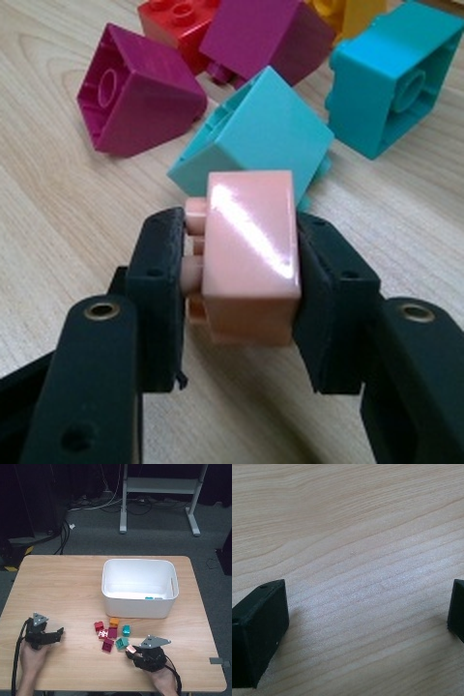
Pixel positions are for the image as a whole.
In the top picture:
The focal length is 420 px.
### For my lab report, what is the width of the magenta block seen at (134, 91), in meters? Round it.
~0.04 m

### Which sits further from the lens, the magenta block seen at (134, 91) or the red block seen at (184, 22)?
The red block

